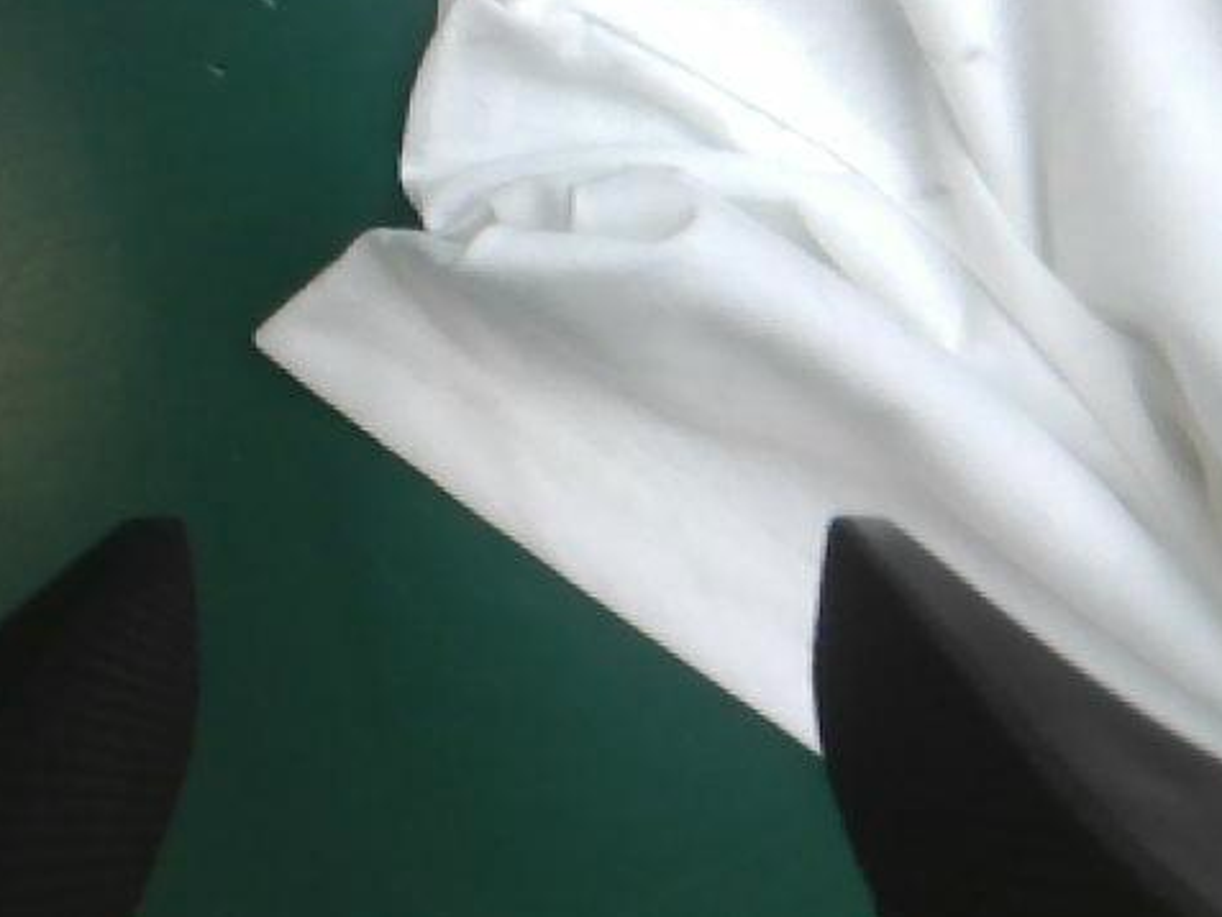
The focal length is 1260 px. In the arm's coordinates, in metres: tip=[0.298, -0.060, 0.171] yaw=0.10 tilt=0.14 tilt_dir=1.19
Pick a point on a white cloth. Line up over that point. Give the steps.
White cloth: at (869, 157)
Spot straight below the gripper: (474, 336)
Gap right in the image ≈ 0.066 m
Gap up in the image ≈ 0.027 m
Image right, in the arm's axes = (cos(yaw), sin(yaw)) = (cos(0.10), sin(0.10)) = (0.995, 0.100)
Image up, in the arm's axes = (-sin(yaw), cos(yaw)) = (-0.100, 0.995)
Move = gap right · image right + gap up · image up = 0.066 · (0.995, 0.100) + 0.027 · (-0.100, 0.995) = (0.063, 0.033) m
Target = tip + move = (0.298, -0.060) + (0.063, 0.033) = (0.361, -0.027) m
Length of the move = √(0.063² + 0.033²) = 0.071 m
Already lined up (within 0.02 m)? 0.071 ≥ 0.02, so no
